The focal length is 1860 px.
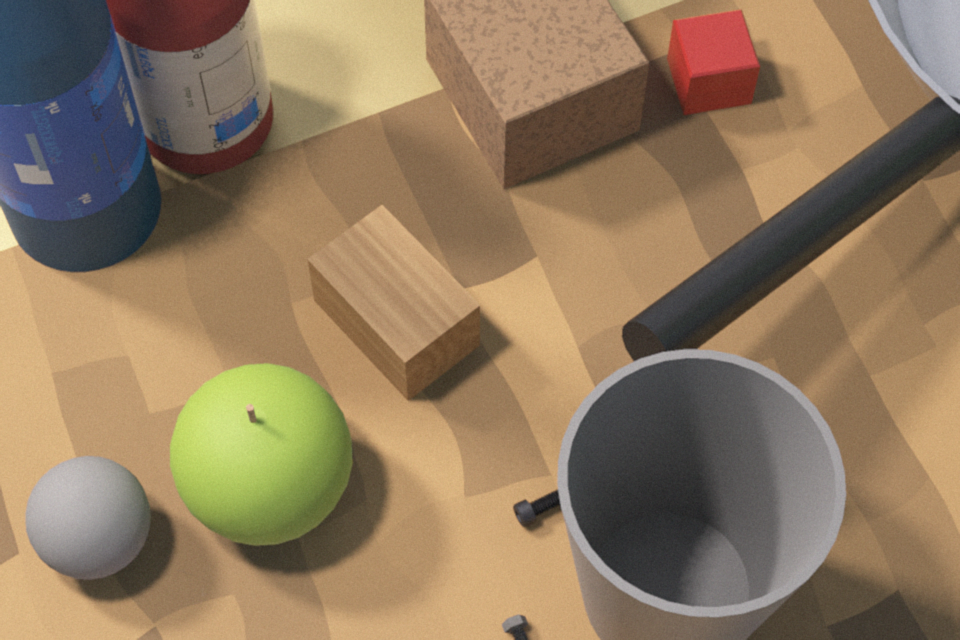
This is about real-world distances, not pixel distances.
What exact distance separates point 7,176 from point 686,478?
262 millimetres

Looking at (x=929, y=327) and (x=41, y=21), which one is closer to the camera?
(x=41, y=21)

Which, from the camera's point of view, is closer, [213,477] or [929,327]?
[213,477]

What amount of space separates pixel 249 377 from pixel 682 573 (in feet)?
0.550

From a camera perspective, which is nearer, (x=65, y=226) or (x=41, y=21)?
(x=41, y=21)

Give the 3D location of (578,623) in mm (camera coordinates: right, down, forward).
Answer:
(35, 107, 654)

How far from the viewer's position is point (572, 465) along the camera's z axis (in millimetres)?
579

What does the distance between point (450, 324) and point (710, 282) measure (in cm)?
9.7

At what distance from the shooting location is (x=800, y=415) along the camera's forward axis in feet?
1.909

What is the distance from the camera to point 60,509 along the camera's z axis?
0.628 metres

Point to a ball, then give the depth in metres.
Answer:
(87, 517), 0.628 metres

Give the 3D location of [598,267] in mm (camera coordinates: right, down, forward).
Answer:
(46, -20, 720)

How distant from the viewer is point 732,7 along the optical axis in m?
0.776

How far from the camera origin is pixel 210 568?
66.3 cm

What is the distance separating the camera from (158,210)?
72.7 centimetres

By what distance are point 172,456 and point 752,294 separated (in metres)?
0.208

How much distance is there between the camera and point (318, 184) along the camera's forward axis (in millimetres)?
736

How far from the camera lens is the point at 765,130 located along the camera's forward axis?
29.47 inches

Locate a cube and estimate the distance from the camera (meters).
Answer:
(713, 62), 0.729 meters
